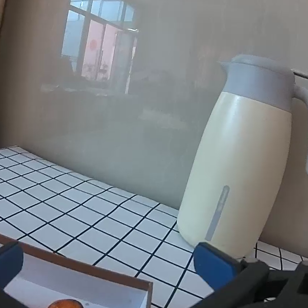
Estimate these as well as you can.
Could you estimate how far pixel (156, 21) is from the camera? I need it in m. 0.454 m.
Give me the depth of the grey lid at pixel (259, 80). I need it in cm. 31.1 cm.
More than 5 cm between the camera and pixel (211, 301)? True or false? True.
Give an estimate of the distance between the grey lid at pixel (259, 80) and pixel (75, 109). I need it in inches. 14.7 in.
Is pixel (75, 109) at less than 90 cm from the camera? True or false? True.
